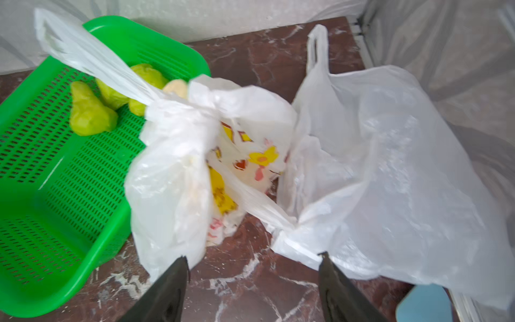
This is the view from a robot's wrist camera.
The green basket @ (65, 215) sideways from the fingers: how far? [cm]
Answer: 33.1 cm left, more or less.
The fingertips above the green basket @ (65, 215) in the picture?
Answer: No.
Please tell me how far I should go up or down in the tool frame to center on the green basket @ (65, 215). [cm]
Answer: It's 13.3 cm down.
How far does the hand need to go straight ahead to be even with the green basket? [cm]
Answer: 18.0 cm from the fingertips.
